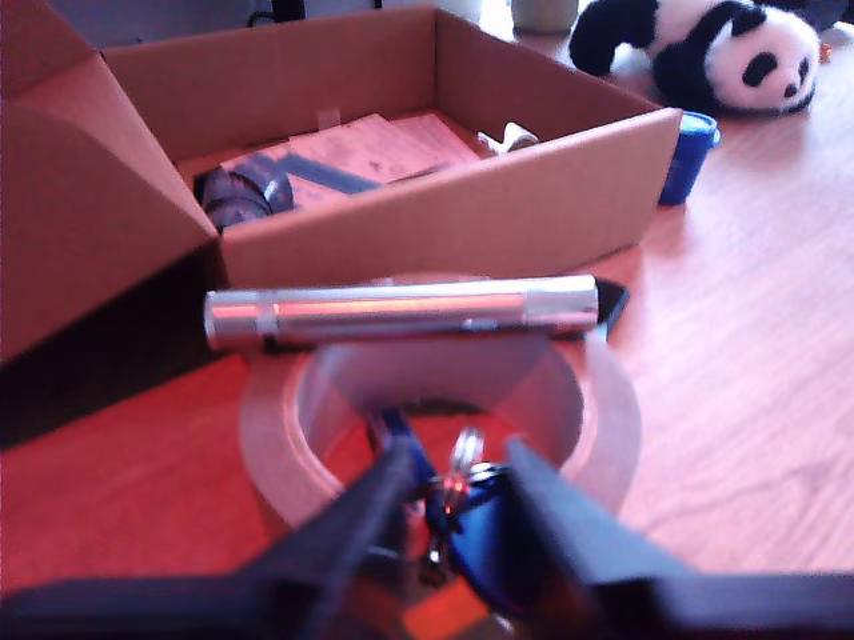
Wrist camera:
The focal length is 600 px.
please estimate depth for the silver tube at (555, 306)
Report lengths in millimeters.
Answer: Approximately 170 mm.
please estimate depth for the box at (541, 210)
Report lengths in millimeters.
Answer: Approximately 249 mm.
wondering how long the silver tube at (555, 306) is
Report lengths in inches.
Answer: Approximately 4.2 in.
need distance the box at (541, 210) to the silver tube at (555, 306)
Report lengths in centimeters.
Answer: Approximately 9.0 cm.
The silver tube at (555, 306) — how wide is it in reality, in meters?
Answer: Approximately 0.015 m.
